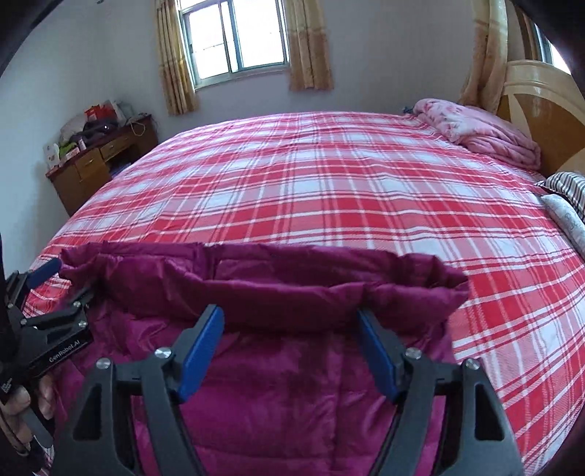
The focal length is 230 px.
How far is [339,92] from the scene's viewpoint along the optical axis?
4.949 feet

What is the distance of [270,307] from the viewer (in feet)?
0.464

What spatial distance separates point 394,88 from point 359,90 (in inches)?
12.73

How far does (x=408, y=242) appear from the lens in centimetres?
25.3

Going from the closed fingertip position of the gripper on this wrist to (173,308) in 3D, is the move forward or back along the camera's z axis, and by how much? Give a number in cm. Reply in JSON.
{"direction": "forward", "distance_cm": 3.6}

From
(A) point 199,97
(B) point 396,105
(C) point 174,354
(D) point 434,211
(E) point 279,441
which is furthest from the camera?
(A) point 199,97

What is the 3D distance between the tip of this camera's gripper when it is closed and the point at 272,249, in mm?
56

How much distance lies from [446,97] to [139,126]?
2917 mm

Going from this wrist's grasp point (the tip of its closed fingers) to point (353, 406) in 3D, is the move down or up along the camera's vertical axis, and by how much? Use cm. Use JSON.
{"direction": "down", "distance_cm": 6.1}

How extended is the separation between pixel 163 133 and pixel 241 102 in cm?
93.7

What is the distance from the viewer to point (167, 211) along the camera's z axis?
1.251 feet

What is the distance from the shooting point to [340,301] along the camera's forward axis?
125mm

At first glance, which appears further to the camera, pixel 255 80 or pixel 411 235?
pixel 255 80

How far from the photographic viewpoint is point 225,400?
12.4cm

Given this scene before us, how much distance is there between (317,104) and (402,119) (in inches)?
41.31

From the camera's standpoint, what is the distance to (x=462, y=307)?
0.572ft

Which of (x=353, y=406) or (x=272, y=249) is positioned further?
(x=272, y=249)

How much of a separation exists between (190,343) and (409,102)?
2182 millimetres

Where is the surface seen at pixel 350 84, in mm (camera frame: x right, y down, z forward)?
(541, -1380, 1437)

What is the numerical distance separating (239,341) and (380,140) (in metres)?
0.650

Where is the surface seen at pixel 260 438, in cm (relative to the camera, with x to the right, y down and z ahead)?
(-1.5, 11.7, 10.3)

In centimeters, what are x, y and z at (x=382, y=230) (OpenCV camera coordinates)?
(12.8, -2.7, 27.4)

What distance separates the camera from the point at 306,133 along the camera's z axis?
659 millimetres

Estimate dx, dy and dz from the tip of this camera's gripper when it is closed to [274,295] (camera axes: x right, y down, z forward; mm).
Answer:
(-8, -9, 8)

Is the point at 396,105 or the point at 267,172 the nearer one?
the point at 267,172

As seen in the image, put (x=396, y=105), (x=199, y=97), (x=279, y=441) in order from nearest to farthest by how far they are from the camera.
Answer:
(x=279, y=441), (x=396, y=105), (x=199, y=97)

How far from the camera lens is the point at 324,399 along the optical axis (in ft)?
0.386
